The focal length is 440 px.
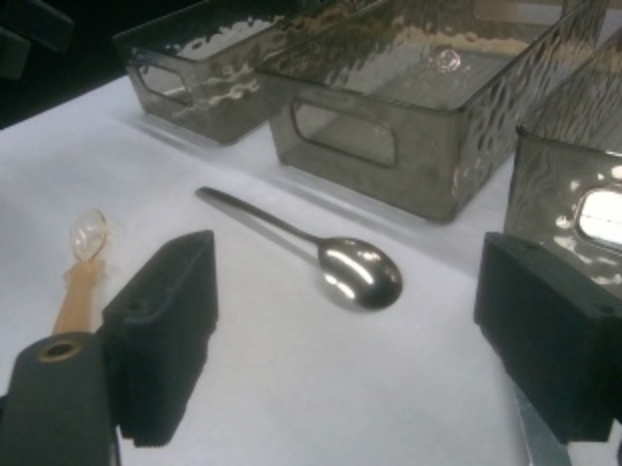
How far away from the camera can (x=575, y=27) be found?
0.992ft

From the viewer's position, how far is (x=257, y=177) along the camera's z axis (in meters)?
0.336

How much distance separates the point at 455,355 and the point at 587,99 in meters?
0.175

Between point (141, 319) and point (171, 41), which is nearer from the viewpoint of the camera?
point (141, 319)

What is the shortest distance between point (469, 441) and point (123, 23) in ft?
2.109

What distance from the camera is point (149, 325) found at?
2.56 inches

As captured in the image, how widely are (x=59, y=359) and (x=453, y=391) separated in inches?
6.64

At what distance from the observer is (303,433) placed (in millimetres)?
185

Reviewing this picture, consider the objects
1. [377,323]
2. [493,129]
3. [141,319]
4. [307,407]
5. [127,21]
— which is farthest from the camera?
[127,21]

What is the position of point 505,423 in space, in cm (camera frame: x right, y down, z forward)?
(7.9, 7.7, 17.7)

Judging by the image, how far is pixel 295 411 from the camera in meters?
0.193

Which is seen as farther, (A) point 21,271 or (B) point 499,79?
(A) point 21,271

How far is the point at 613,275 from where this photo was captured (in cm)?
20.0

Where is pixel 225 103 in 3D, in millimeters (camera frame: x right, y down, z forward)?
(-71, -107, 357)

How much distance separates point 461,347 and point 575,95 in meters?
0.152

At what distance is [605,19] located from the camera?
1.163 ft

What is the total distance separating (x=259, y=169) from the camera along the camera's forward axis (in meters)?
0.345

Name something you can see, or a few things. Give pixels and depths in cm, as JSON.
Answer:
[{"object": "amber spoon", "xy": [83, 265], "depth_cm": 27.8}, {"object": "metal spoon", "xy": [325, 253], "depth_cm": 24.8}]
